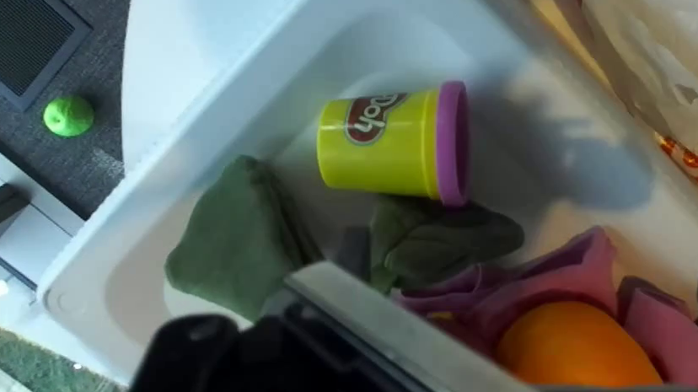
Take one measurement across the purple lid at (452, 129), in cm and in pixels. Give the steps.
Real size ~ 4.9 cm
Opposite edges: (452, 81), (452, 206)
Size in pixels = 206 - 81 = 125 px
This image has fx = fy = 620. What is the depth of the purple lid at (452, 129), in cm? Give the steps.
Depth = focal length * real size / size in pixels = 620 * 4.9 / 125 = 24.3 cm
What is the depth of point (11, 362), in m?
1.436
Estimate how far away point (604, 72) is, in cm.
39.3
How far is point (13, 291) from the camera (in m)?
1.359
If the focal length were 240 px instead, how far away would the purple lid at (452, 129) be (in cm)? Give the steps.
Depth = focal length * real size / size in pixels = 240 * 4.9 / 125 = 9.4 cm
